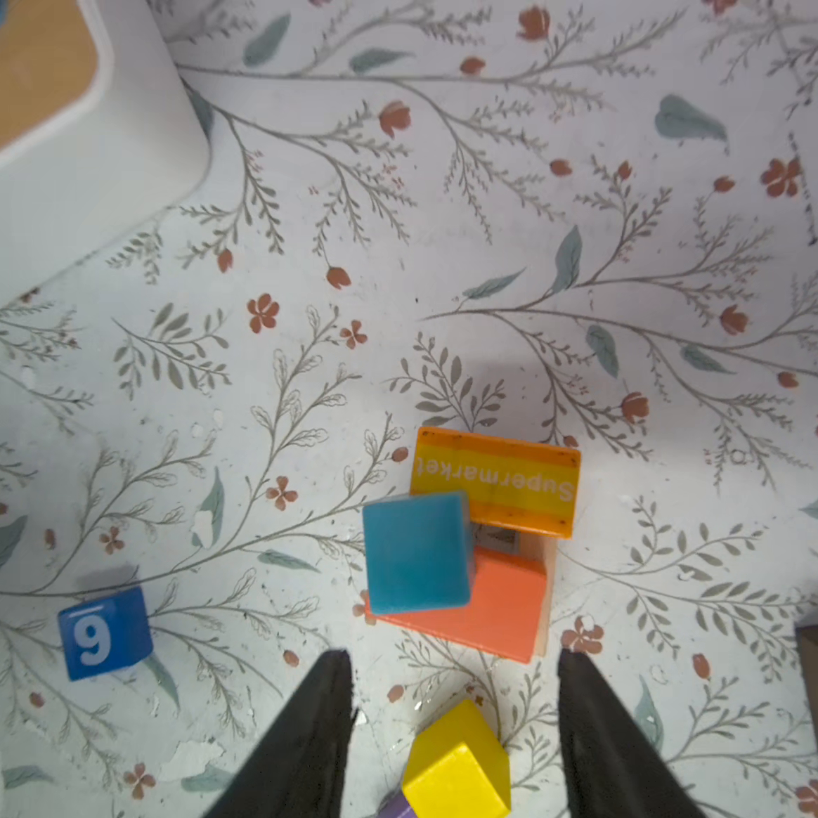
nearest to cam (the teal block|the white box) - the teal block
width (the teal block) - 3.2 centimeters
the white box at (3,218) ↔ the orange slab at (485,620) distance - 24.4 centimeters
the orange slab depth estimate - 16.1 centimeters
